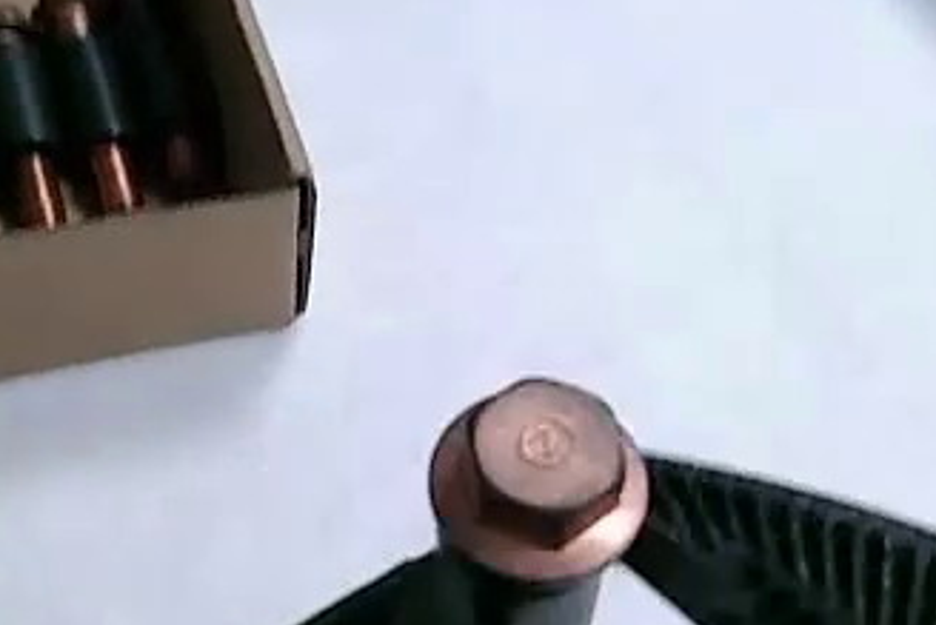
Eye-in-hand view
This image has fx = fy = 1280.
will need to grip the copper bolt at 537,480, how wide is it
2.1 centimetres

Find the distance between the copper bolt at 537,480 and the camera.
11.8 centimetres

